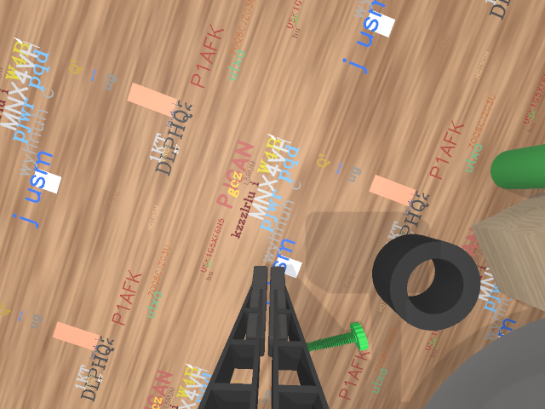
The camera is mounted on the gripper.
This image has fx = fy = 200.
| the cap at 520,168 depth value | 11 centimeters |
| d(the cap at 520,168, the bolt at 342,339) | 14 centimeters |
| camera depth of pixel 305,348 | 7 centimeters |
